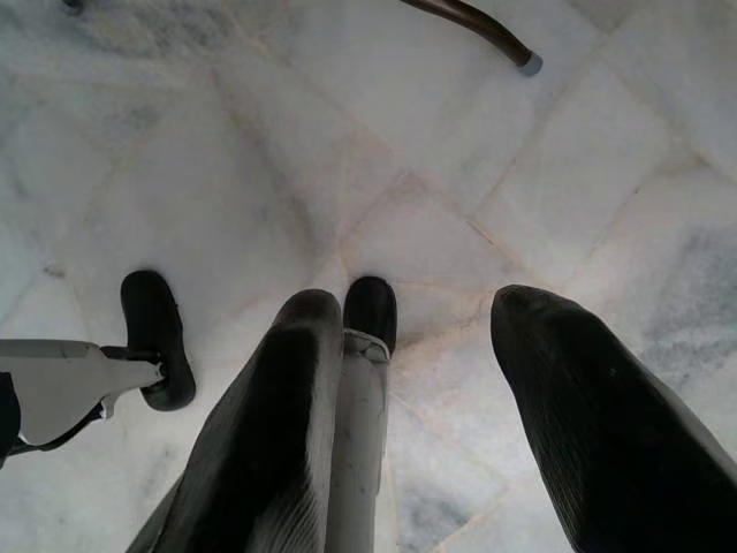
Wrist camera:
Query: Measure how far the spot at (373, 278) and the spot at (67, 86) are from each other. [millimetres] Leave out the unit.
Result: 517
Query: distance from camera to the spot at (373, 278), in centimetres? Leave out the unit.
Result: 63.4
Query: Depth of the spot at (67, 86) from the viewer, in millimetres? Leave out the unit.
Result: 659
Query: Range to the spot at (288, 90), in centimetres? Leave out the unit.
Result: 63.8
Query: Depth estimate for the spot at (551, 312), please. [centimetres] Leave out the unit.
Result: 7.9
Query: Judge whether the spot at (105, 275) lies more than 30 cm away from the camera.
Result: Yep.
